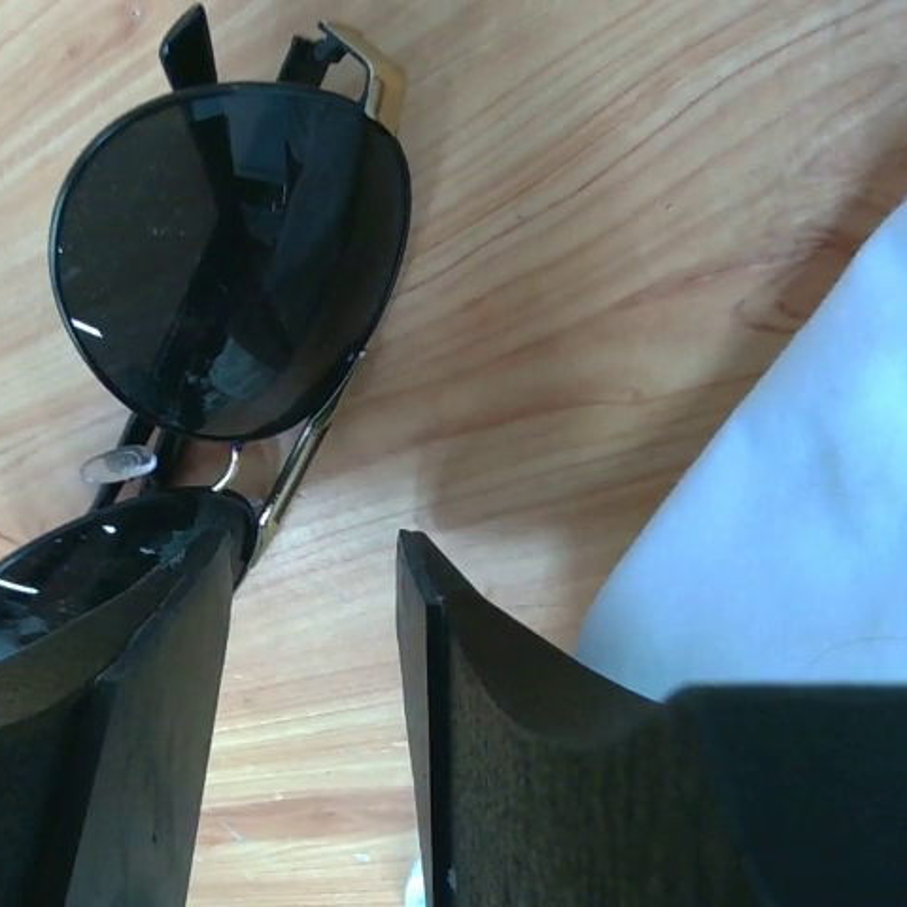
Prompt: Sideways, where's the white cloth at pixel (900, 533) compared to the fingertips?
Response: Close to 74 mm right.

